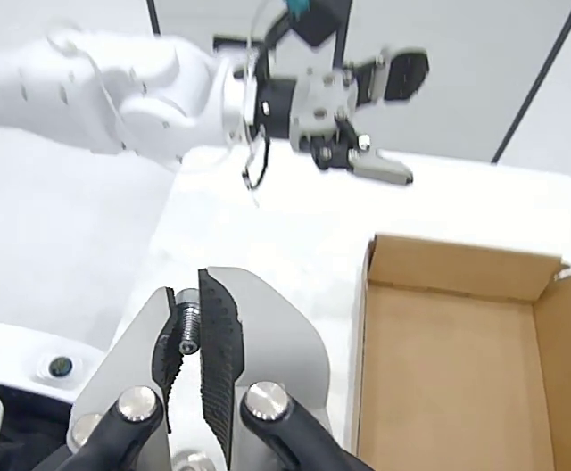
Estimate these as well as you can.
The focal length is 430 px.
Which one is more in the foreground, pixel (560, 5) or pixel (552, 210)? pixel (552, 210)
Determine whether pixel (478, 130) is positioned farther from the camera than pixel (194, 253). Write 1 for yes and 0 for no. 1
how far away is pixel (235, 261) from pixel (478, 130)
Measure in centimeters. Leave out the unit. 63.4
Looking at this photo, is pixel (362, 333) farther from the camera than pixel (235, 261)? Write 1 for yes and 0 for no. 0
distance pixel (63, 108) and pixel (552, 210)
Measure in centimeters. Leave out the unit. 64.4
